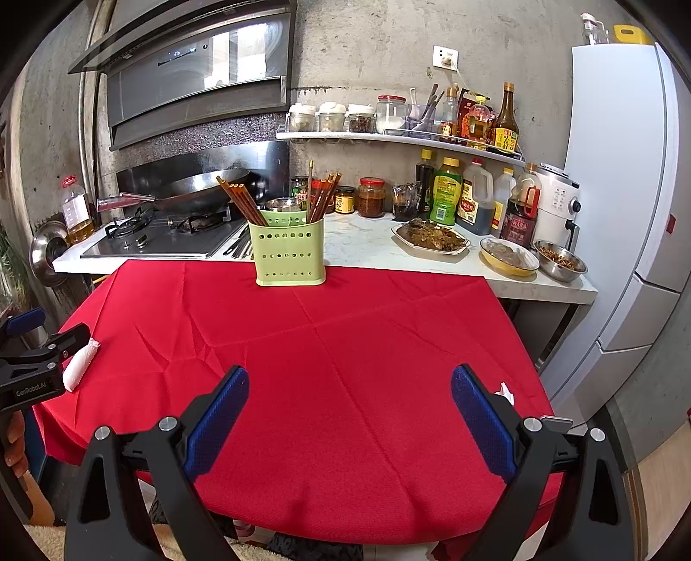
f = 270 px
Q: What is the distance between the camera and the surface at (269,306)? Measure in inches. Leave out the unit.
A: 18.6
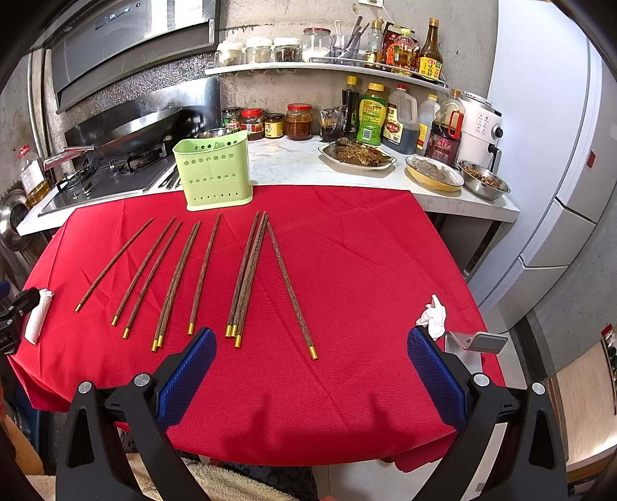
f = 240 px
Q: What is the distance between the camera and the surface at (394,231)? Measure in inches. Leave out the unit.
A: 16.7
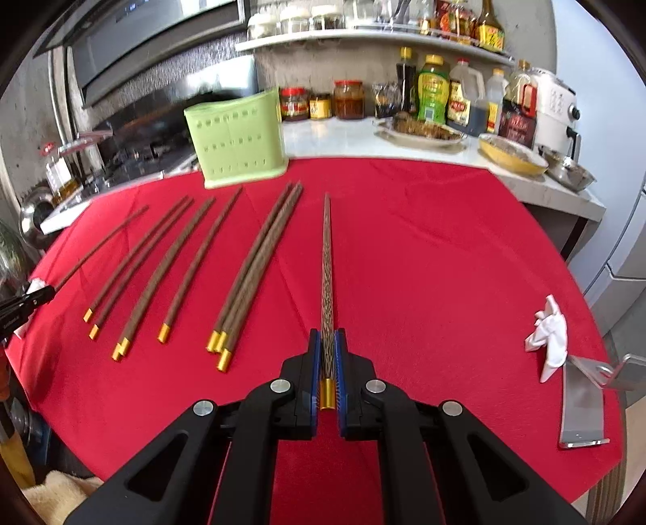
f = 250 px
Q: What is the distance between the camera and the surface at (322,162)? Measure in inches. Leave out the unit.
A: 15.1
